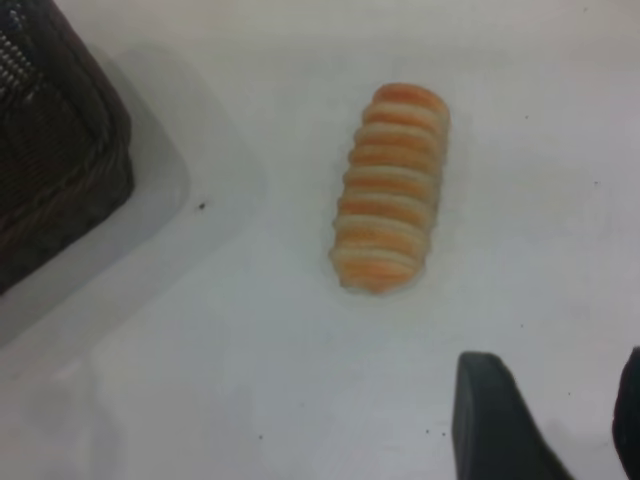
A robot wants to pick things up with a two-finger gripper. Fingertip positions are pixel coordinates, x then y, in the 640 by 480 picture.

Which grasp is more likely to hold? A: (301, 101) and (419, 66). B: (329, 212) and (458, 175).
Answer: B

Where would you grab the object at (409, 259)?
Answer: [[330, 185], [455, 199]]

